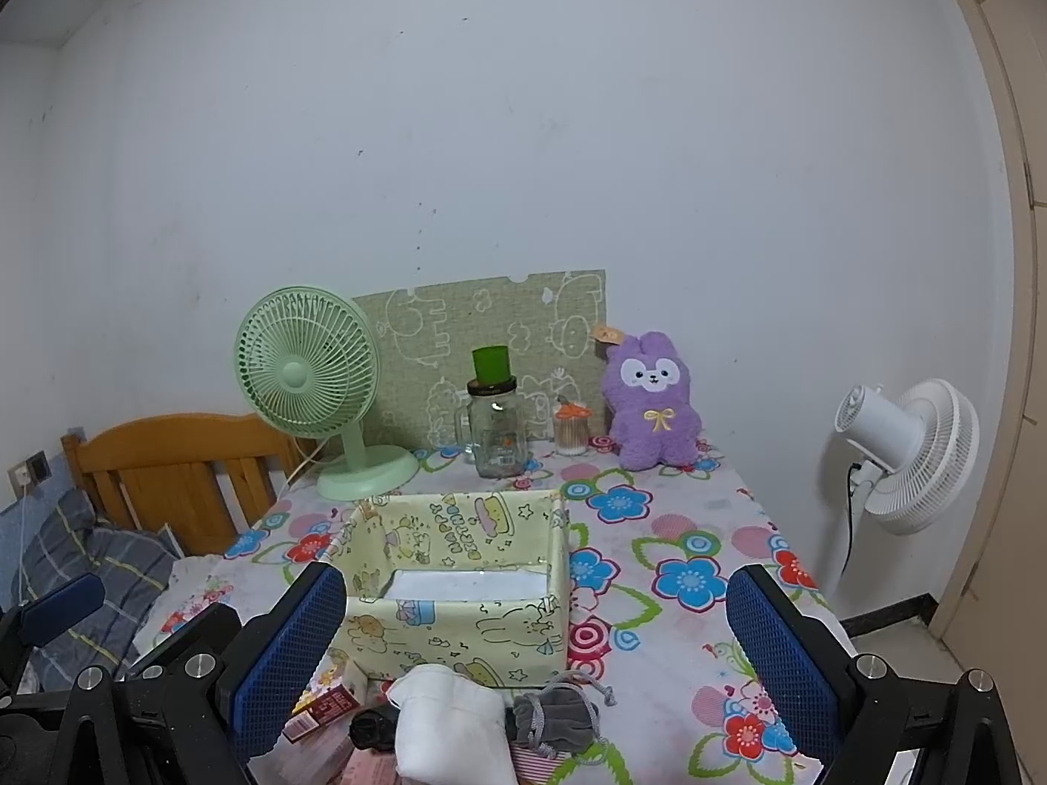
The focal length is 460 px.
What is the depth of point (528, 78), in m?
0.57
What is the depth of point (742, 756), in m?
0.23
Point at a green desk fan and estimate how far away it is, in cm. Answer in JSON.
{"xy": [307, 362], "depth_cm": 51.6}
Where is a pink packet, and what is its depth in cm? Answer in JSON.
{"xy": [369, 783], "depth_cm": 21.3}
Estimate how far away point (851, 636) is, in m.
1.03
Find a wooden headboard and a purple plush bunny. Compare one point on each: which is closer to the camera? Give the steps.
Wooden headboard: at (159, 462), depth ≈ 79.5 cm
Purple plush bunny: at (644, 386), depth ≈ 64.5 cm
Compare the depths: 64.5 < 79.5
Closer to the camera: purple plush bunny
